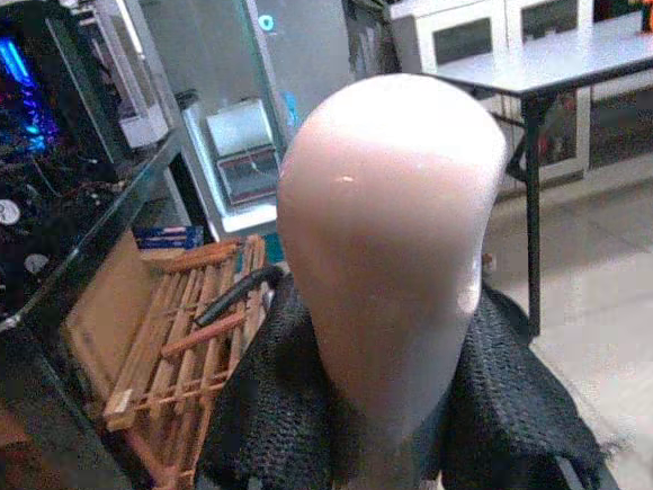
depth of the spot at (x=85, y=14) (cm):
111.8
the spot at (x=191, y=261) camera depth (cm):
111.6
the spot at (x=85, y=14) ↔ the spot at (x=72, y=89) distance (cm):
31.3
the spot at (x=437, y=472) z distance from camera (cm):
7.4
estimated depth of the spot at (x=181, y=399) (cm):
72.2
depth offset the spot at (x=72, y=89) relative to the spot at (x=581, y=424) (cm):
87.6
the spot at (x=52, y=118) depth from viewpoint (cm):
98.2
